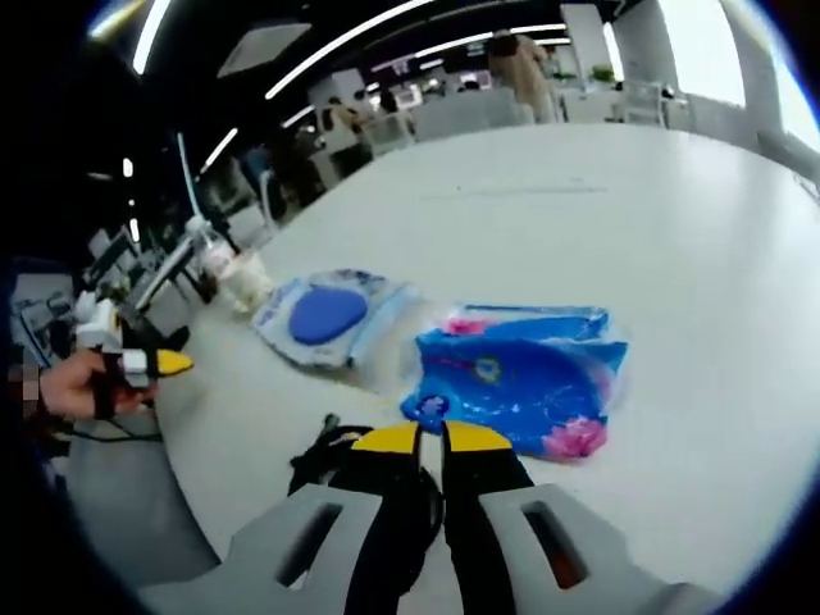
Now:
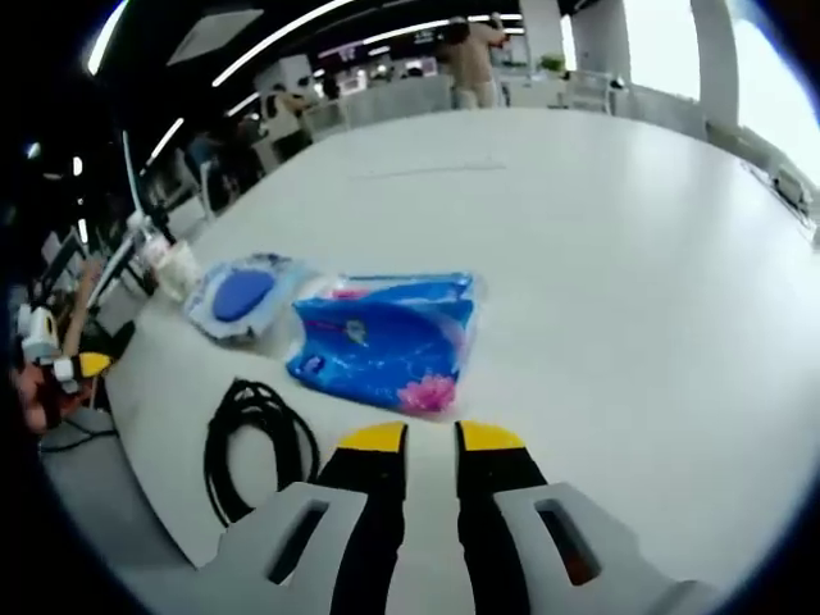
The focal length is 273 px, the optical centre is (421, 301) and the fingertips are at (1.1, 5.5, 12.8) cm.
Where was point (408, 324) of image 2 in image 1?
[548, 365]
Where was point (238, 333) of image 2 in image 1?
[331, 363]
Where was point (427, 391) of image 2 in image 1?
[573, 437]
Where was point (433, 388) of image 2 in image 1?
[580, 434]
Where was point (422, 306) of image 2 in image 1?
[567, 346]
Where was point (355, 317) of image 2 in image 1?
[488, 354]
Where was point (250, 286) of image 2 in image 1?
[338, 307]
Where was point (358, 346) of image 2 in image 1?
[490, 386]
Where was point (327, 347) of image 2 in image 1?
[451, 386]
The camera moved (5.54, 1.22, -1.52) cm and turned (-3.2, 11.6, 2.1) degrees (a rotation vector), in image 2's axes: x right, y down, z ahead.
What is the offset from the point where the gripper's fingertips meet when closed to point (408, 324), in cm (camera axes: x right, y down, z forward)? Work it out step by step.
Same point in image 1: (548, 365)
Lens distortion: too large to triangulate
Depth ≈ 17.5 cm
Right of the camera = (x - centre x) · depth / focal length = (408 - 421) · 17.5 / 273 = -0.8 cm
Down from the camera = (y - centre y) · depth / focal length = (324 - 301) · 17.5 / 273 = 1.5 cm
Offset = (right, down, depth) - fingertips = (-0.8, 1.5, 17.5) - (1.1, 5.5, 12.8) = (-1.9, -4.0, 4.7) cm
Is that point where the fingertips would close? no
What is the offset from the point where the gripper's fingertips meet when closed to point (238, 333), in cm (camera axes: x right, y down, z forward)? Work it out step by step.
Same point in image 1: (331, 363)
Lens distortion: too large to triangulate
Depth ≈ 21.5 cm
Right of the camera ≈ -17.3 cm
Down from the camera ≈ 3.1 cm
Offset = (right, down, depth) - fingertips = (-17.3, 3.1, 21.5) - (1.1, 5.5, 12.8) = (-18.4, -2.4, 8.7) cm
Is that point where the fingertips would close? no
